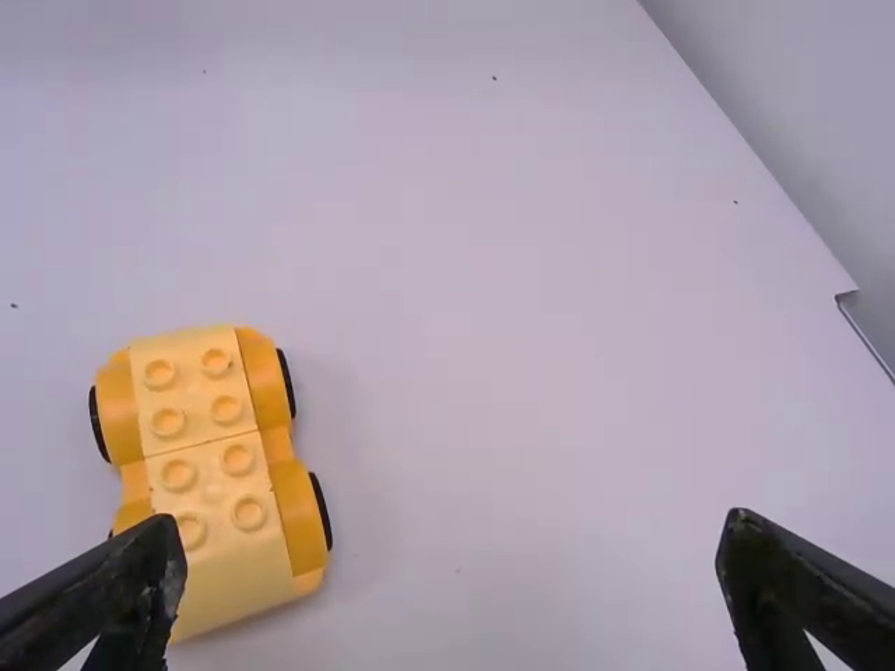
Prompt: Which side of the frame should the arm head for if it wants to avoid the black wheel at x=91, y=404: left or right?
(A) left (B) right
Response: B

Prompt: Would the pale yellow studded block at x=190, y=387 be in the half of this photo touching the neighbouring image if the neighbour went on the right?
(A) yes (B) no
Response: B

